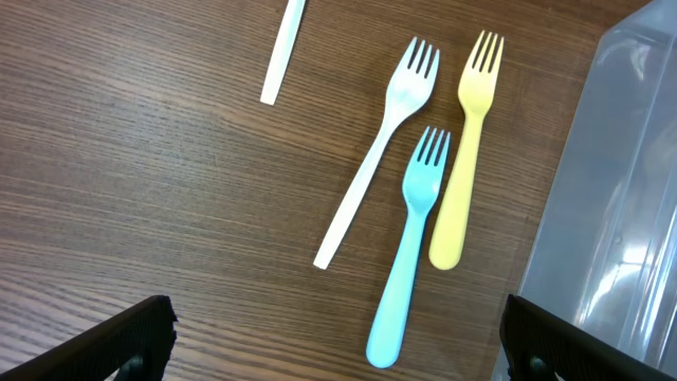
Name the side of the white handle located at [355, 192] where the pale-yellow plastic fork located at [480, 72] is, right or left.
right
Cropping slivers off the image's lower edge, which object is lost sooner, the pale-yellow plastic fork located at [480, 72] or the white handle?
the white handle
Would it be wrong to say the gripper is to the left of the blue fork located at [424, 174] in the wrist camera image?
no
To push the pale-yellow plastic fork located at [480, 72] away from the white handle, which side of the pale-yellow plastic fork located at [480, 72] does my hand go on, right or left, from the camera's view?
left
